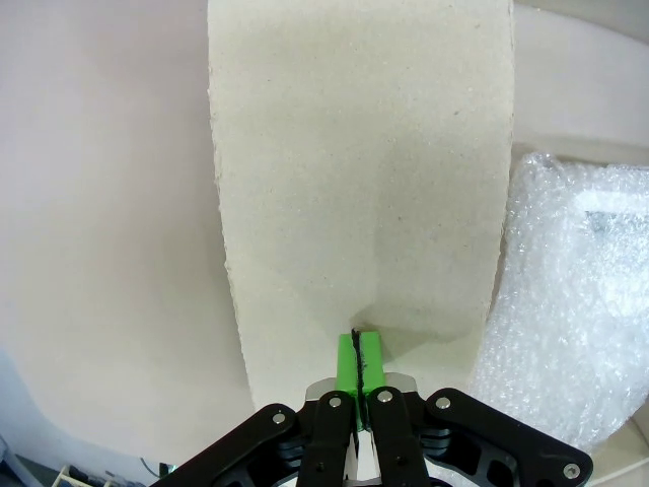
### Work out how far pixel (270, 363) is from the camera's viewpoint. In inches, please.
Approximately 6.3 inches.

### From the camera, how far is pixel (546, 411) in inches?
Approximately 10.8 inches.

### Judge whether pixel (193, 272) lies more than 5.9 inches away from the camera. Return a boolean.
True

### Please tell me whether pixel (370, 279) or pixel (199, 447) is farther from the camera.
Pixel (199, 447).

